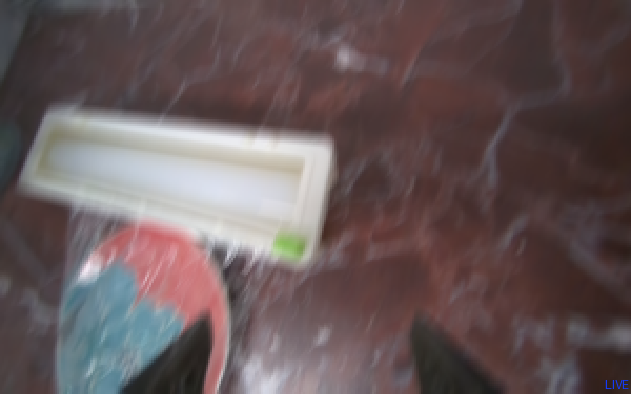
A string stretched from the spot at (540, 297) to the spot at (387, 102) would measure 8.6 inches.
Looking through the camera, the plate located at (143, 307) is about 10.1 inches away.
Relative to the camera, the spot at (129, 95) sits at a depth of 13.5 inches.
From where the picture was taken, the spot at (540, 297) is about 7.3 inches away.
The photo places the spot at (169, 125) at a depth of 8.3 inches.
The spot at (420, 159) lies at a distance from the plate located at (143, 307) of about 13.6 inches.
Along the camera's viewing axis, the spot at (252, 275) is 9.7 inches out.
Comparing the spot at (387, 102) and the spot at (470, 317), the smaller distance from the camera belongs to the spot at (470, 317).
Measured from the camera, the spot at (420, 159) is 9.0 inches away.
